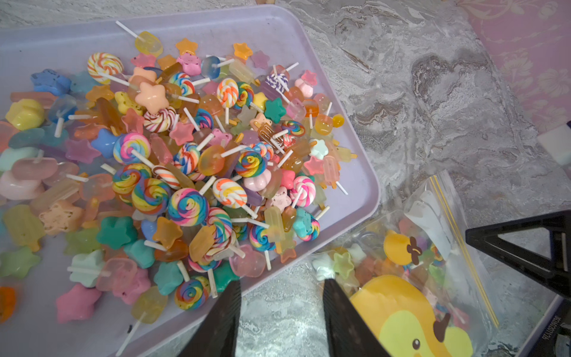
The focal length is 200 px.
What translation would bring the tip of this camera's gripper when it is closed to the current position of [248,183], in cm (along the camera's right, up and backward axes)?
(-2.7, 4.5, -6.1)

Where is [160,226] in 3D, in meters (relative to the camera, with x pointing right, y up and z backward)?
(-0.085, -0.033, -0.138)

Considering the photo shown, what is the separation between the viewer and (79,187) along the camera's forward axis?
0.151 m

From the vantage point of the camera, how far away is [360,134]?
25.8 cm

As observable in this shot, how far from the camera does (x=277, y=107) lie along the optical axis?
8.08 inches

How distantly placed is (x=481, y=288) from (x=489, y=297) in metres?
0.014

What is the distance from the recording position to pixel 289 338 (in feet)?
0.588

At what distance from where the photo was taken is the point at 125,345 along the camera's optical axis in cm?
14.6

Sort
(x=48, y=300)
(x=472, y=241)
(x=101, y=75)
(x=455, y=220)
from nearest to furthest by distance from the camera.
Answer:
(x=48, y=300) → (x=101, y=75) → (x=472, y=241) → (x=455, y=220)

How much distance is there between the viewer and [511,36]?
0.408 m

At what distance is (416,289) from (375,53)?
0.297 m

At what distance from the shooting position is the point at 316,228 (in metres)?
0.199

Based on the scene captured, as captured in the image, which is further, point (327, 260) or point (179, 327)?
point (327, 260)

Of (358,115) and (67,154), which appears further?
(358,115)

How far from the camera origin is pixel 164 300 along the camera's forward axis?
0.492 ft

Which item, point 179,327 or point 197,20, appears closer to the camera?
point 179,327

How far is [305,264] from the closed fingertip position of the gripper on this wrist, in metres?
0.112

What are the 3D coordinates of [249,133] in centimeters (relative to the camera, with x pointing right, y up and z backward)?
(-3.3, 3.8, -19.4)

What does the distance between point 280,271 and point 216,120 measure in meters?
0.144

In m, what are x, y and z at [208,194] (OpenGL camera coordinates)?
(-0.056, -0.013, -0.152)

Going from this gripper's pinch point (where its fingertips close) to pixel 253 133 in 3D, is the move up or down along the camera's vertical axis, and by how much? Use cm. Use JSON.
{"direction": "up", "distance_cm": 8.9}

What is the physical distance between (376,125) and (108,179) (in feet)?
0.964

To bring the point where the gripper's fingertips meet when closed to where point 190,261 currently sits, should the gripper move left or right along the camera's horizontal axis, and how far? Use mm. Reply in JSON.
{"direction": "left", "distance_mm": 71}

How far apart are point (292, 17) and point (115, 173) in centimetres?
25.9

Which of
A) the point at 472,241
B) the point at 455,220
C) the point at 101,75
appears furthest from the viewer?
the point at 455,220

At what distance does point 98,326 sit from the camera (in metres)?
0.144

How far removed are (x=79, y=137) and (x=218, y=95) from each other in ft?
0.376
